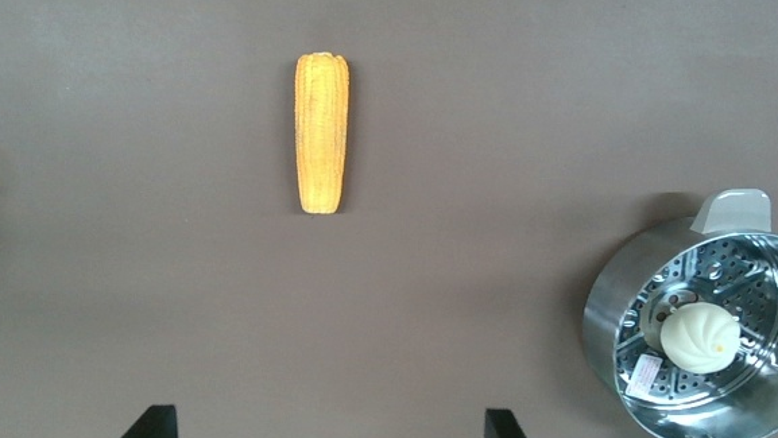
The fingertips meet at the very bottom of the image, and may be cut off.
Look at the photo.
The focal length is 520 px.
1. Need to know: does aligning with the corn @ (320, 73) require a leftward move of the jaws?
Yes
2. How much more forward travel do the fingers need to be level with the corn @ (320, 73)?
The remaining forward travel before the fingers are even with the corn @ (320, 73) is 33.9 centimeters.
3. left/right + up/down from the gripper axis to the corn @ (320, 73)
The in-plane displacement from the gripper axis to the corn @ (320, 73) amounts to 3.2 centimeters left and 16.7 centimeters up.
